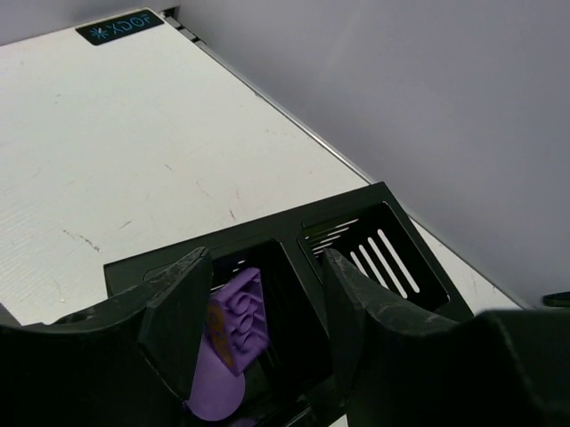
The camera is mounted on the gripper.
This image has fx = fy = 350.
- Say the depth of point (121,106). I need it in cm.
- It's roughly 36.7 cm from the lens.
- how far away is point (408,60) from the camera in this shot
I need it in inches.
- Somewhere near 15.2 in.
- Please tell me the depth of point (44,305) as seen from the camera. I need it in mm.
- Roughly 251 mm.
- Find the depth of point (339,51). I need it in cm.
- 42.2 cm, roughly.
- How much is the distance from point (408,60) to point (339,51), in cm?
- Around 8.3 cm.
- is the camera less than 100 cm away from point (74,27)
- Yes
